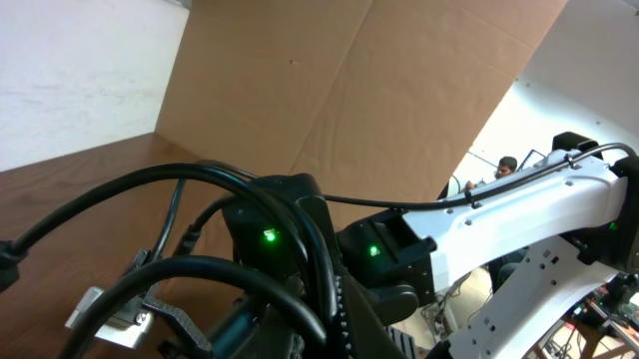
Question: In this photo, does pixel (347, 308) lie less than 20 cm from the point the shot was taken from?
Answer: Yes

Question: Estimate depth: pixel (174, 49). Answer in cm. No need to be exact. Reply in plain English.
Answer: In camera coordinates, pixel (174, 49) has a depth of 84 cm.

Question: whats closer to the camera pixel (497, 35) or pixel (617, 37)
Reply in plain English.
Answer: Between pixel (497, 35) and pixel (617, 37), the one closer to the camera is pixel (497, 35).

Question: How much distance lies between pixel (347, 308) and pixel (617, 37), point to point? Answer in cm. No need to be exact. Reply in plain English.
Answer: Going straight from pixel (347, 308) to pixel (617, 37) covers 390 cm.

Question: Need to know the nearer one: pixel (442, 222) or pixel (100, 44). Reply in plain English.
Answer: In this photo, of pixel (442, 222) and pixel (100, 44), the one closer to the camera is pixel (442, 222).

